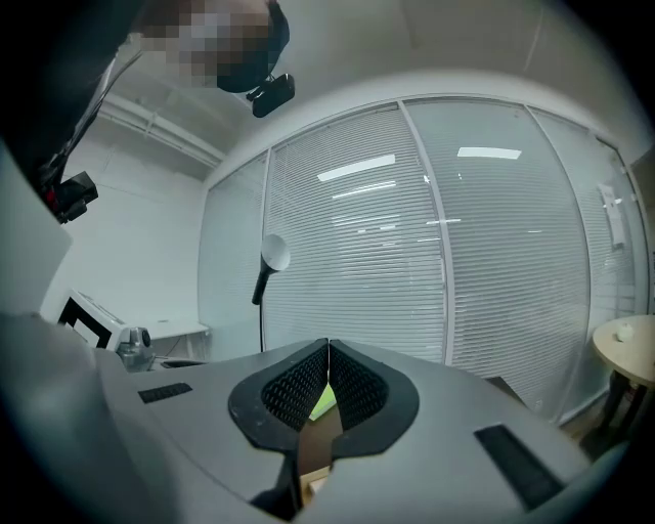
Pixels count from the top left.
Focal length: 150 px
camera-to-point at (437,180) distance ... 620 millimeters
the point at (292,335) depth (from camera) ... 854 millimeters
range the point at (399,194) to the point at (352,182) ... 266 millimeters
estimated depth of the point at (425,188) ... 648 millimeters
